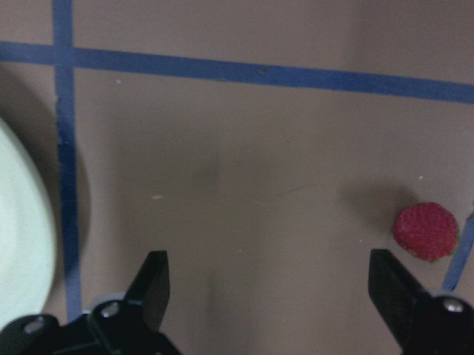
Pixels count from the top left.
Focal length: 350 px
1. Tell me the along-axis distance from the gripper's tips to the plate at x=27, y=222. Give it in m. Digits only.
0.025
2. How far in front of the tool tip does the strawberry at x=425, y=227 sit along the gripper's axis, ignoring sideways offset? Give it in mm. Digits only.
24
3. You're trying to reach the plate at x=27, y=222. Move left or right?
left
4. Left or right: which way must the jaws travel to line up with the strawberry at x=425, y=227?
right
